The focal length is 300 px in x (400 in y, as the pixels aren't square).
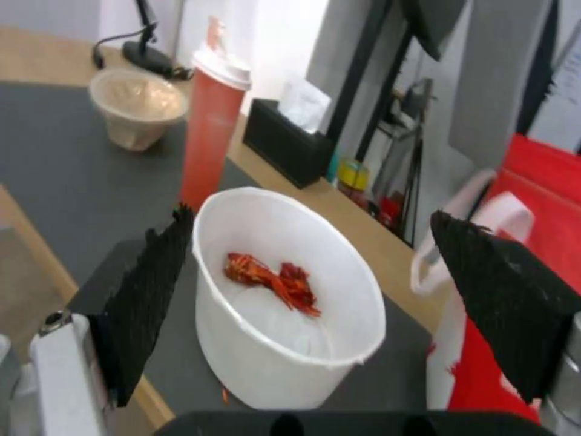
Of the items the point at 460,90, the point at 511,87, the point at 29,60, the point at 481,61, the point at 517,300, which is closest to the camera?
the point at 517,300

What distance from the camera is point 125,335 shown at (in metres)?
0.074

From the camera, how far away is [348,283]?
413 mm

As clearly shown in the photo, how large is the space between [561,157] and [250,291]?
345mm

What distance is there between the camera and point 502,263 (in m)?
0.089

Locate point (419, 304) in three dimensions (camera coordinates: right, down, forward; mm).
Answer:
(257, 131, 589)

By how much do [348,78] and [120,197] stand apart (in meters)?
0.732

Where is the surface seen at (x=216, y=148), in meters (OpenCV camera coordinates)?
(-0.115, -0.080, 0.452)

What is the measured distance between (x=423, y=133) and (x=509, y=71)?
116.5 cm

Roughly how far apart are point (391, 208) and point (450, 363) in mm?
2495

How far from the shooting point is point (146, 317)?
85 millimetres

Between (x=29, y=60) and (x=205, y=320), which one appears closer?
(x=205, y=320)

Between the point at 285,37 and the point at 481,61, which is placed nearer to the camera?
the point at 285,37

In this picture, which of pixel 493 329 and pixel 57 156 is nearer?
pixel 493 329

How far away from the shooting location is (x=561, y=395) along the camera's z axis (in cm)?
7.3

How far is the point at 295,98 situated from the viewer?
2.588ft

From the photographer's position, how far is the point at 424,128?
2.682m

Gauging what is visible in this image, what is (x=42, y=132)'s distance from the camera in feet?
1.518

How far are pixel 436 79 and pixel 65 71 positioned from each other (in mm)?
2700

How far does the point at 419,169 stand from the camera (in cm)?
255.6

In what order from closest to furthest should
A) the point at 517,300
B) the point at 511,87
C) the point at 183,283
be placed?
the point at 517,300 → the point at 183,283 → the point at 511,87

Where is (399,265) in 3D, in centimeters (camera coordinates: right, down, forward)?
(24.7, 8.3, 67.2)

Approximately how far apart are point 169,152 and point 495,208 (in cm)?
54.8
